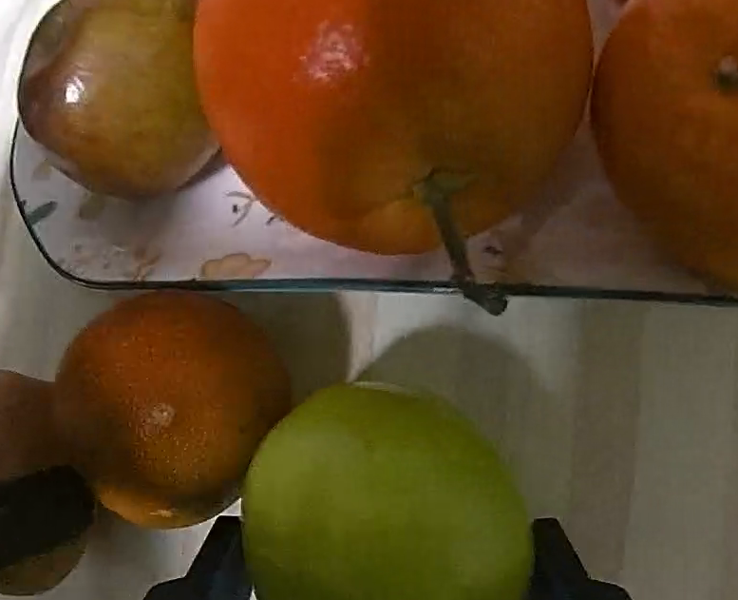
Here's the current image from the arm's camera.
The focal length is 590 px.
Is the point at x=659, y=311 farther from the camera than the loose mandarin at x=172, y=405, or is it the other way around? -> The point at x=659, y=311 is further away.
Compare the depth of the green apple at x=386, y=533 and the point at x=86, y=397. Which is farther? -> That would be the point at x=86, y=397.
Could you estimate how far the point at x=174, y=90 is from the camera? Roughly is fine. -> 12 cm, roughly.
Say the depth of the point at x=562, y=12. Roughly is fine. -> The point at x=562, y=12 sits about 8 cm away.
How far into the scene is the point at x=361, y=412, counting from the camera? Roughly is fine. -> Roughly 10 cm.
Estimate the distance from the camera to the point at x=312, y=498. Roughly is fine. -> 9 cm or so.
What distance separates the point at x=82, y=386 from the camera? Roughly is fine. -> That's 11 cm.
